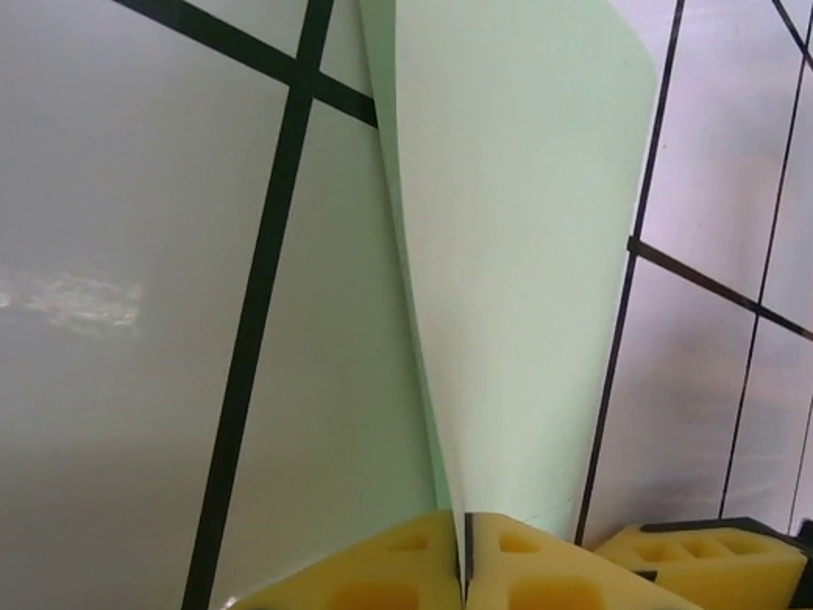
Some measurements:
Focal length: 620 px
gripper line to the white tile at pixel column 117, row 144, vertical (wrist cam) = Up 5.9 centimeters.
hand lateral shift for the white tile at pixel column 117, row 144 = Left 4.1 centimeters.
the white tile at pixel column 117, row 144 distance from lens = 7.1 centimeters.
